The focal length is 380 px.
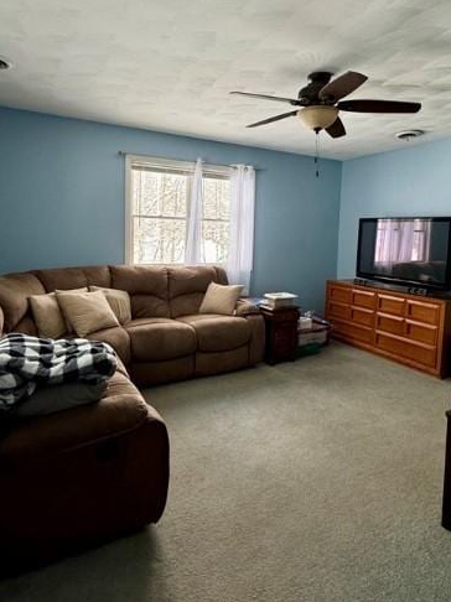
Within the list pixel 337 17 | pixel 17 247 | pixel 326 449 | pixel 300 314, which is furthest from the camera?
pixel 300 314

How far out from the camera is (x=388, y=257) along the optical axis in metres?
4.36

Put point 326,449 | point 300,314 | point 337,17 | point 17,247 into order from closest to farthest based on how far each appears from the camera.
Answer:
point 337,17 → point 326,449 → point 17,247 → point 300,314

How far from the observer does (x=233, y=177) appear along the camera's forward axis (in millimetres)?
4516

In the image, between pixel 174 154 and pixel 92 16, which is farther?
pixel 174 154

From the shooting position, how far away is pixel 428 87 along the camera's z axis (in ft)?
8.37

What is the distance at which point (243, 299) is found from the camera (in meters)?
4.46

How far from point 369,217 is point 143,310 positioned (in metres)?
3.17

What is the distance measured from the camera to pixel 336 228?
5466 millimetres

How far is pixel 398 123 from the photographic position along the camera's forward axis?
3.33 metres

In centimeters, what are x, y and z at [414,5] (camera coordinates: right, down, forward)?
(89, -139, 160)

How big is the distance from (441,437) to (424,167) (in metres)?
3.00

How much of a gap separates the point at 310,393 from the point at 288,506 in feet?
4.74

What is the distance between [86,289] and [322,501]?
8.72ft

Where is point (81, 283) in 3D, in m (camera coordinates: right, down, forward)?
(-1.41, -0.20, 3.72)

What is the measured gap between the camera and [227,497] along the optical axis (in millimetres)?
2088

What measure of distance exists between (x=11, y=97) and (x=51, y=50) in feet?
3.90

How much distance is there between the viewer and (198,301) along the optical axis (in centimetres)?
423

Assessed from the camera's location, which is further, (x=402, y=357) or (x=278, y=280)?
(x=278, y=280)

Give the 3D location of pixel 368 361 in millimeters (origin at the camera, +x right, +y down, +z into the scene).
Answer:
(1592, 639, 4244)

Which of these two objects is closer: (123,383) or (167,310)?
(123,383)

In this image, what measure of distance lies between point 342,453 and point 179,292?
234 centimetres

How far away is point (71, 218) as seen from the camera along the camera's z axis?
385 cm
